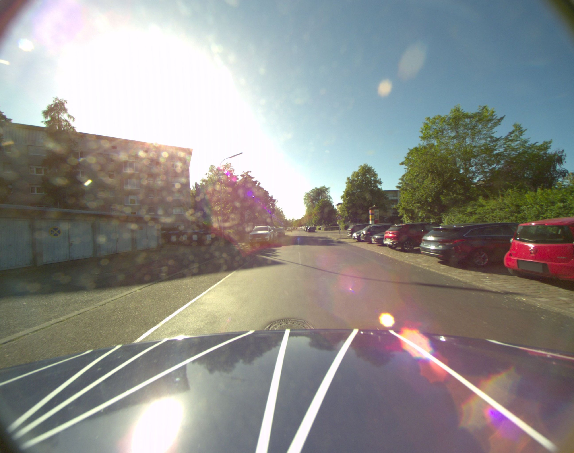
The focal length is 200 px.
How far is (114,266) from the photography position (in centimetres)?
994

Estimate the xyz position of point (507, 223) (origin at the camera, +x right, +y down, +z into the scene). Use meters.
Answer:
(11.96, -0.26, 11.00)

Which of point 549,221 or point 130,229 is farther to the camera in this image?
point 130,229

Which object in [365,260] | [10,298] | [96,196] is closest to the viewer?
[10,298]

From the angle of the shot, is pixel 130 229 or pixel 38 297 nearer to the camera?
pixel 38 297

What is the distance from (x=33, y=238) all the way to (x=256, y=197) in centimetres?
2538

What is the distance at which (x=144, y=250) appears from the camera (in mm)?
16598

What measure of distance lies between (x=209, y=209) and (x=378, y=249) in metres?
19.1

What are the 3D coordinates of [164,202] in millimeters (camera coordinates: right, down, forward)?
(-21390, -4504, 34841)

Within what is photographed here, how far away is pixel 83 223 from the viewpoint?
1191cm

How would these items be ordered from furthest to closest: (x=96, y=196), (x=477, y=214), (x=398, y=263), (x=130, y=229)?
1. (x=96, y=196)
2. (x=130, y=229)
3. (x=477, y=214)
4. (x=398, y=263)

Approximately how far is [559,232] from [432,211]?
49.8ft

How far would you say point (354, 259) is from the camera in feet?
33.1

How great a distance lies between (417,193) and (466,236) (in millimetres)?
15352

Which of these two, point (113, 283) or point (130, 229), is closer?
point (113, 283)

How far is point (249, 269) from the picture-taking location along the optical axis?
27.2ft

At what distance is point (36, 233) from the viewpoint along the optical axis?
9.62 m

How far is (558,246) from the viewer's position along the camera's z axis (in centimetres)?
446

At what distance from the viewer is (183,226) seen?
3665cm

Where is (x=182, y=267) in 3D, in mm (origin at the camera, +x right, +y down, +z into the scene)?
(-4966, 1825, 9452)

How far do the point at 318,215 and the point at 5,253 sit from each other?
66.5 metres

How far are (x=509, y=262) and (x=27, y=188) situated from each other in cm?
4697

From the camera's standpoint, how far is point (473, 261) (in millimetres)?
6552
